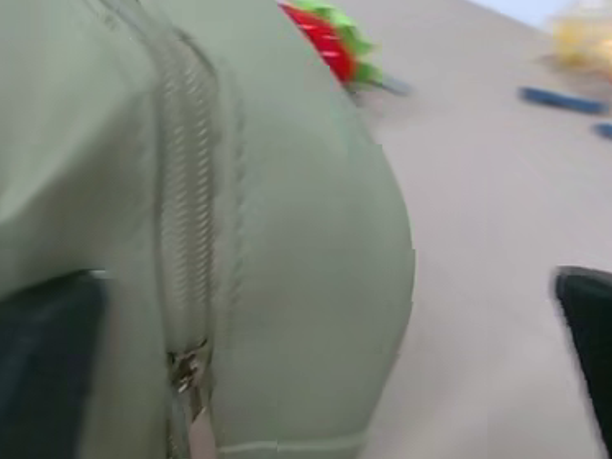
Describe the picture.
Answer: A close-up of a pale green zippered bag on a light surface, with a red and green object behind it, blurry blue and yellow items in the background, and dark gripper fingers at the edges.
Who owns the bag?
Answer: Can't tell from the photo.
distance camera the green pouch at (x=82, y=125)
(Unit: centimeters) No need to be exact.
Answer: ~9 cm.
What is the depth value of the spot at pixel (x=361, y=381) (centimeters)? No need to be exact.
Answer: ~13 cm.
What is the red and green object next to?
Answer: It is next to the zippered bag.
